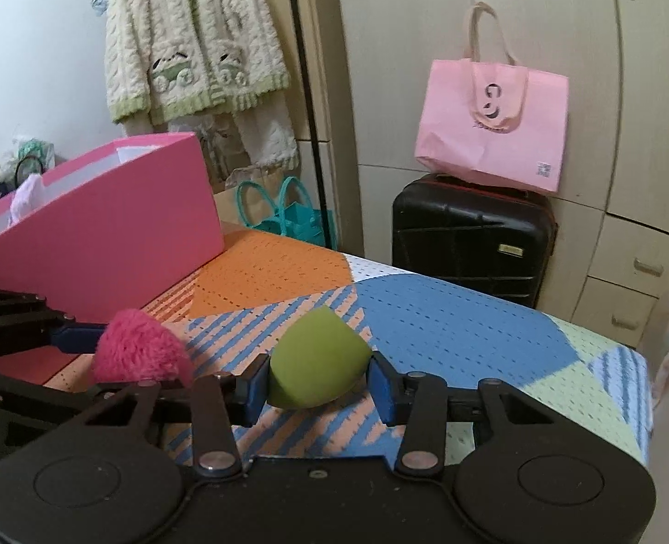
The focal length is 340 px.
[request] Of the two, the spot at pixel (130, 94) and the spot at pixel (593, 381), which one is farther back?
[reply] spot at pixel (130, 94)
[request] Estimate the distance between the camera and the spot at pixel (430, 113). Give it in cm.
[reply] 66.8
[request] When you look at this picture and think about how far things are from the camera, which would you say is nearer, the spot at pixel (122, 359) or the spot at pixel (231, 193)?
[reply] spot at pixel (122, 359)
